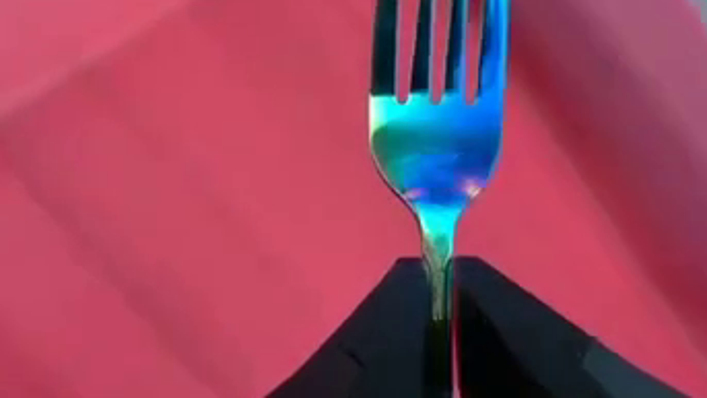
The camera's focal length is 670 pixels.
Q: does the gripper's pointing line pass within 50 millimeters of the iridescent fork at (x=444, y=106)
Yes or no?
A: Yes.
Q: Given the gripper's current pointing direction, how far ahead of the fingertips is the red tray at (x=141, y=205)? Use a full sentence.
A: Along the gripper's pointing direction, the red tray at (x=141, y=205) lies ahead of the fingertips by 6.0 centimeters.
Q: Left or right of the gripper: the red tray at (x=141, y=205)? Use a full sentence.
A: Relative to the end effector, the red tray at (x=141, y=205) falls on the left.
